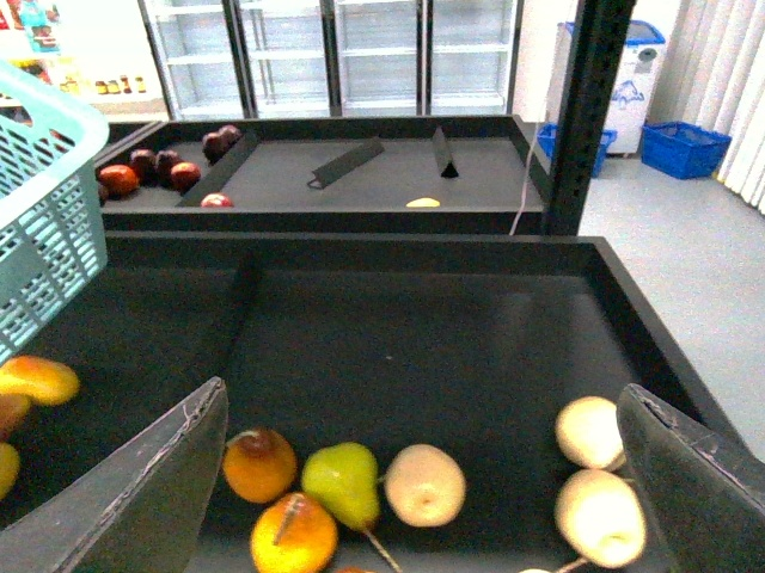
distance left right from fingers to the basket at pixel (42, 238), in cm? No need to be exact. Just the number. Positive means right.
-28

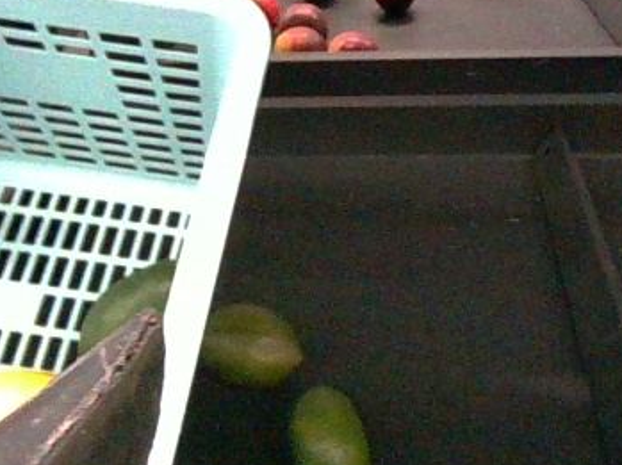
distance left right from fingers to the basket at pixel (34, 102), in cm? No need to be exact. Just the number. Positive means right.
-24

